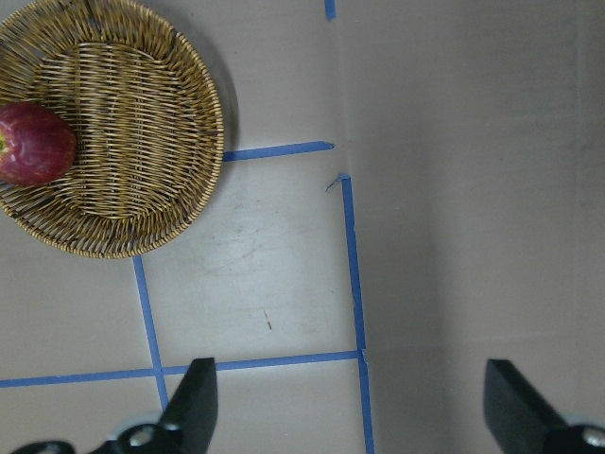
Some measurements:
How far away from the viewer does pixel (425, 361) sit in centimetres? 49.9
Pixel (216, 143) is how far from the camera in centimetres? 41.8
Could you work out the distance between pixel (388, 285) and pixel (301, 225) in centimetres? 11.5
What's the depth to pixel (65, 307) in centimetres? 49.6
If you stretched a string from pixel (294, 91) straight to pixel (425, 361), how long would it be in centimetres? 32.8
